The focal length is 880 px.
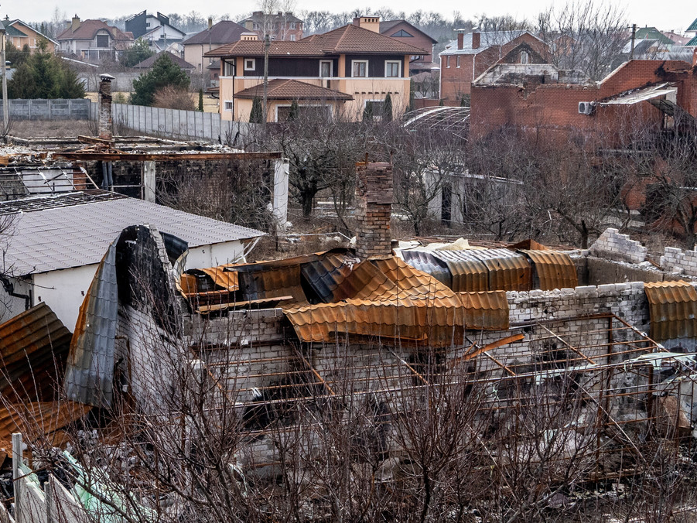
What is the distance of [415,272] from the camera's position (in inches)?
476

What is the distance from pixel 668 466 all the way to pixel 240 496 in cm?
384

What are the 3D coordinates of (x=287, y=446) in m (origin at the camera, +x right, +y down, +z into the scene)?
(-0.45, 1.37, 6.47)

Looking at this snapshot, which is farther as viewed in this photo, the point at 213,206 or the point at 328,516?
the point at 213,206

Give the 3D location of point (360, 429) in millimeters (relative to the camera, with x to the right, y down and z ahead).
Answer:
(92, 1268, 6638)

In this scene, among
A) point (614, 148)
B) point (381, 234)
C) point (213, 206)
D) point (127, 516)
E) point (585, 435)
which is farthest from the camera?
point (614, 148)

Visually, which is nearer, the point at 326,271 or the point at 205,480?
the point at 205,480

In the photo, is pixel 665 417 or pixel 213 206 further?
pixel 213 206

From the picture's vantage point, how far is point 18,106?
50494 millimetres

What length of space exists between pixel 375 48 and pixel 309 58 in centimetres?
398

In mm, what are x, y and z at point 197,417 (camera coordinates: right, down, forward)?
(-1091, 1127, 6308)

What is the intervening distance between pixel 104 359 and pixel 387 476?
428 centimetres

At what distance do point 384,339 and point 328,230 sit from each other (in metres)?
15.3

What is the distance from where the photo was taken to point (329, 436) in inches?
250

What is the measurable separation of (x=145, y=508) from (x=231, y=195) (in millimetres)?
19037

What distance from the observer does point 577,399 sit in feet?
23.2

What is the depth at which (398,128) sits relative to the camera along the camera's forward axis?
3254 centimetres

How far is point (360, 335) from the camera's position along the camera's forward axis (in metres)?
11.0

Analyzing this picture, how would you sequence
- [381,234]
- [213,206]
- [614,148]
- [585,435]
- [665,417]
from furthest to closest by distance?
[614,148] → [213,206] → [381,234] → [665,417] → [585,435]

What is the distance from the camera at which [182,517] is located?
6156 mm

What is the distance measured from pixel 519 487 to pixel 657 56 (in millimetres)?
69207

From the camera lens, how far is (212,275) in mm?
12627

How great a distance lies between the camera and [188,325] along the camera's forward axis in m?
10.7
